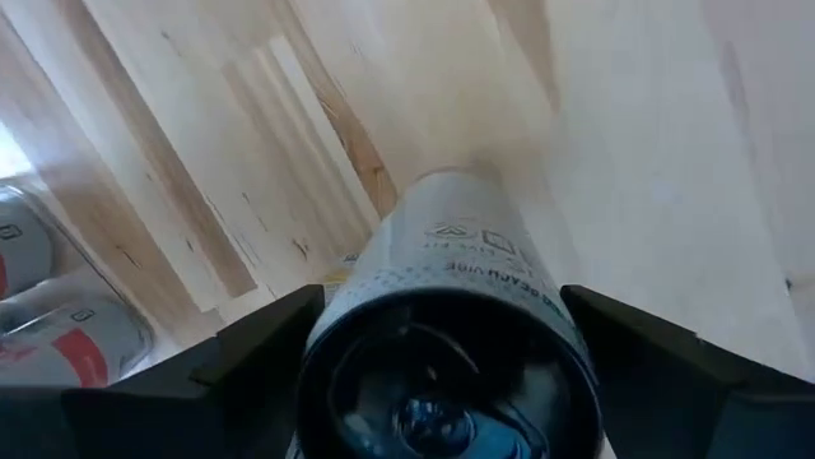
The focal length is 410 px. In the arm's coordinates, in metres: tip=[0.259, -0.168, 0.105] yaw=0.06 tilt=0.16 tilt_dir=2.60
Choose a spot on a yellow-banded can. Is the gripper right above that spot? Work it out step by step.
Yellow-banded can: at (446, 371)
Spot straight below the gripper: (448, 304)
Offset right in the image ≈ 0.001 m
Offset up in the image ≈ 0.005 m, ignoring height (the point only appears below the landing spot because of the viewpoint)
Image right, in the arm's axes = (cos(yaw), sin(yaw)) = (cos(0.06), sin(0.06)) = (0.998, 0.060)
Image up, in the arm's axes = (-sin(yaw), cos(yaw)) = (-0.060, 0.998)
Move = offset right * image right + offset up * image up = 0.001 * (0.998, 0.060) + 0.005 * (-0.060, 0.998) = (0.001, 0.005) m
Goal = tip + move = (0.259, -0.168) + (0.001, 0.005) = (0.260, -0.163) m
Length of the move = sqrt(0.001^2 + 0.005^2) = 0.005 m
Lined up (within 0.02 m)? 0.005 < 0.02, so yes
